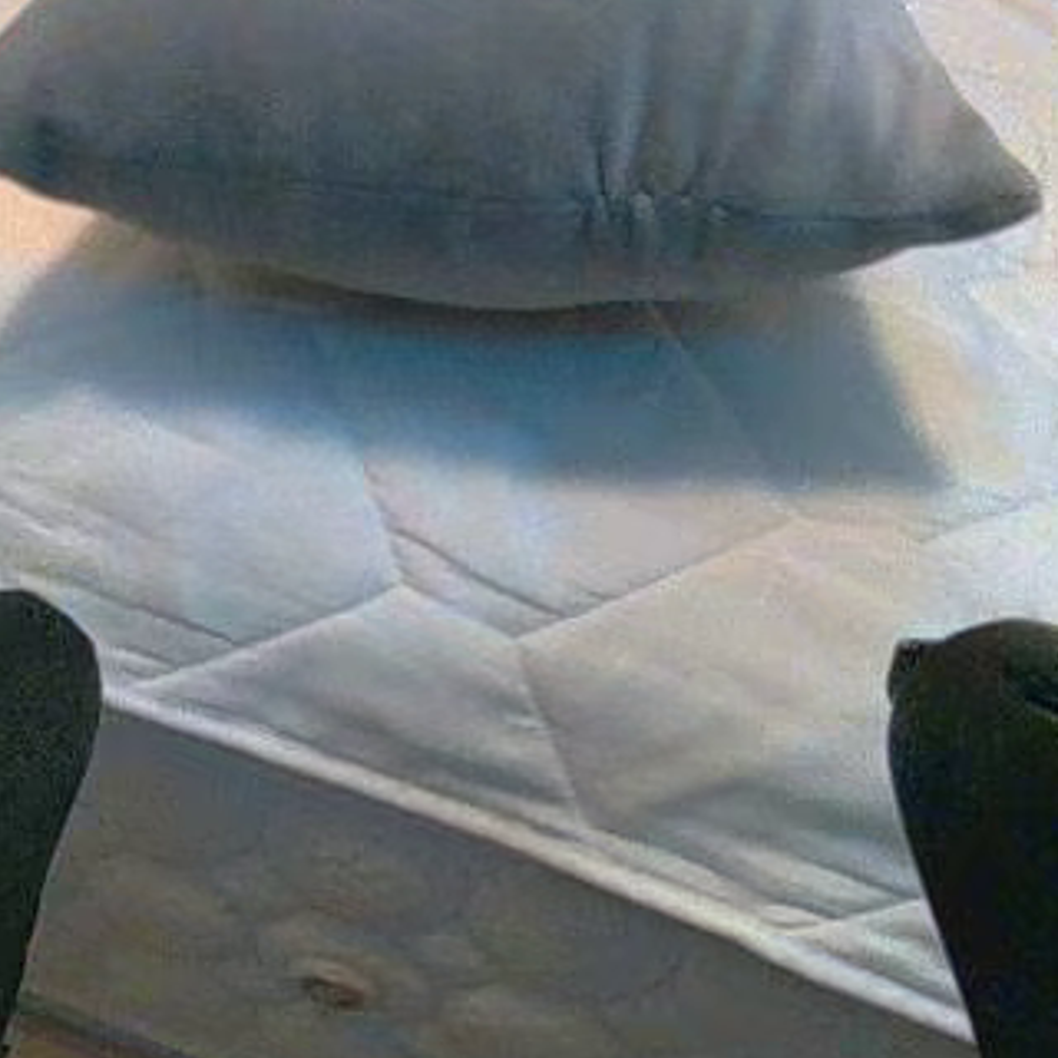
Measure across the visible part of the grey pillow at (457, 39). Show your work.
True size ≈ 21.7 cm
Edge pixels: (1, 39), (920, 39)
Size in pixels = 920 - 1 = 919 px
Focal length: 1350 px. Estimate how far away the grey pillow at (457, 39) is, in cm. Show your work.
Distance = focal length × true size / size in pixels = 1350 × 21.7 / 919 = 31.9 cm
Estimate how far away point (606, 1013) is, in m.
0.415
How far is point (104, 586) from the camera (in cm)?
37.6
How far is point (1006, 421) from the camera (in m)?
0.382
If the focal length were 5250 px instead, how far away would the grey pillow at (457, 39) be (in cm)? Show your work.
Distance = focal length × true size / size in pixels = 5250 × 21.7 / 919 = 124.0 cm
